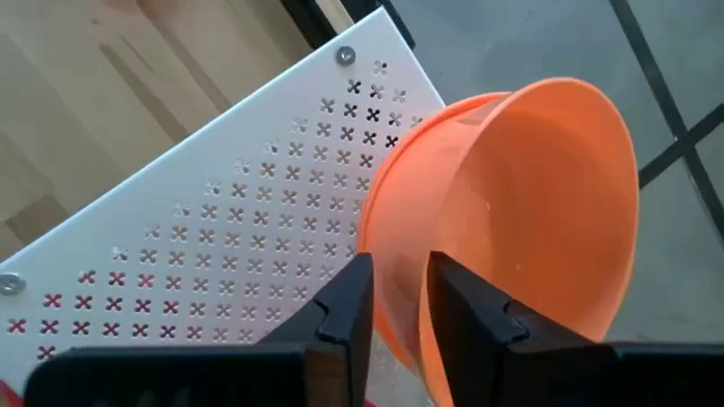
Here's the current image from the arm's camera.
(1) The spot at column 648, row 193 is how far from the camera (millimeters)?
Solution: approx. 1475 mm
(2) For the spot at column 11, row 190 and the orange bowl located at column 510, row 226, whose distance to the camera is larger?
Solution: the spot at column 11, row 190
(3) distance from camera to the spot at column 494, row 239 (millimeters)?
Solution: approx. 178 mm
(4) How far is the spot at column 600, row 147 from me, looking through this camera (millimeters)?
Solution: approx. 145 mm
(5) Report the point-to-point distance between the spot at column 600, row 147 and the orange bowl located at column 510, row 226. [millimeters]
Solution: approx. 52 mm
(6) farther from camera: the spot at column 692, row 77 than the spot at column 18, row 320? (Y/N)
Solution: Y
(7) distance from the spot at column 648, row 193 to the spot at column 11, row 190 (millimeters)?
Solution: approx. 1855 mm
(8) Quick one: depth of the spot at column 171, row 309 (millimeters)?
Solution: approx. 165 mm
